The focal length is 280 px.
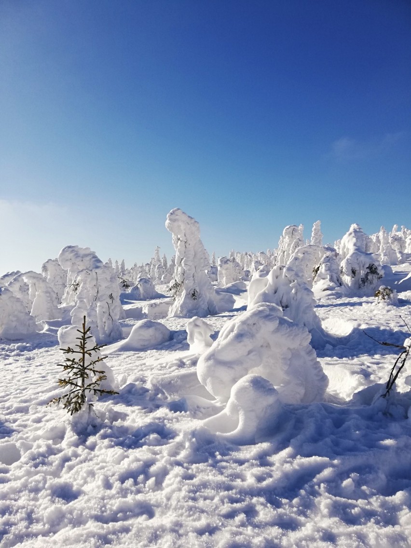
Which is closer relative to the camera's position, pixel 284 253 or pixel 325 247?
pixel 325 247

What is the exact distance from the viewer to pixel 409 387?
542 cm

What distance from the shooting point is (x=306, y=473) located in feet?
11.2

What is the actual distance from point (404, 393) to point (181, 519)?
4.15 meters

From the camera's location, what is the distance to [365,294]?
2186 centimetres

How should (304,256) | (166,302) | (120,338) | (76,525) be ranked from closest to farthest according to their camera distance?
(76,525) → (120,338) → (166,302) → (304,256)

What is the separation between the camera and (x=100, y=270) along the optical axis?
50.6 ft

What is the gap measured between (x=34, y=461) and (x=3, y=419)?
259cm

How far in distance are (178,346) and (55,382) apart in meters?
5.15

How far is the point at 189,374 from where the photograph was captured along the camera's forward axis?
7.33 metres

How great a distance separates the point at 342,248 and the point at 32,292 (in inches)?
1158

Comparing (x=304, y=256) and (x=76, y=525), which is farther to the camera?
(x=304, y=256)

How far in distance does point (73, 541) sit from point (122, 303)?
3298cm

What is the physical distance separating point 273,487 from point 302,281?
10673 millimetres

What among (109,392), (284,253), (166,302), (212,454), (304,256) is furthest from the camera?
(284,253)

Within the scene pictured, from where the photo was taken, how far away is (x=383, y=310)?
547 inches

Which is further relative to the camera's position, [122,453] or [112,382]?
[112,382]

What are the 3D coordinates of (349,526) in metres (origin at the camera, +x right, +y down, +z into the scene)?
(1.40, 2.47, 2.71)

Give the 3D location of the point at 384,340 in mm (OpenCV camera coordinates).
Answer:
(6274, 2339, 9727)

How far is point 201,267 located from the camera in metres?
20.8

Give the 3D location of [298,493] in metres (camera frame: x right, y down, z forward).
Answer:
(1.05, 2.49, 3.14)

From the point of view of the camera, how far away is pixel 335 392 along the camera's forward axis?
273 inches

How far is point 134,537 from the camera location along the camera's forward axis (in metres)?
2.83
